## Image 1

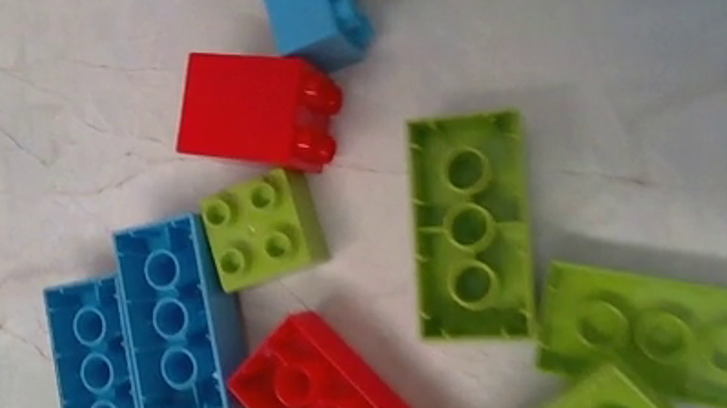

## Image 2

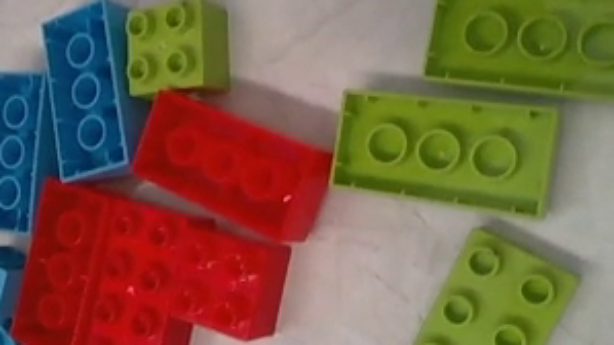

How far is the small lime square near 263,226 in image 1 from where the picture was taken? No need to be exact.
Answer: approximately 22 cm
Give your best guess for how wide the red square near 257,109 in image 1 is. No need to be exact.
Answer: approximately 3 cm
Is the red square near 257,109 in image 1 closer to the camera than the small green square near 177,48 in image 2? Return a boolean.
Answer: true
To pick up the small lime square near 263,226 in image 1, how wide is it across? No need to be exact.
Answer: approximately 4 cm
